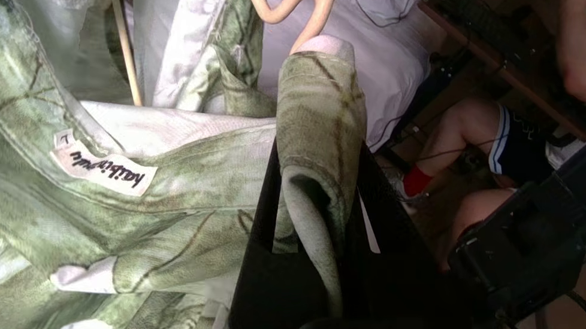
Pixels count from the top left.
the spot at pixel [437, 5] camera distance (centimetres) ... 93
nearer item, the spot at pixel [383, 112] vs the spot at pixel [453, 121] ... spot at pixel [383, 112]
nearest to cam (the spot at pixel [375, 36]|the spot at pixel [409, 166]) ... spot at pixel [375, 36]
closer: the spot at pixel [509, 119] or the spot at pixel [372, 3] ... spot at pixel [372, 3]
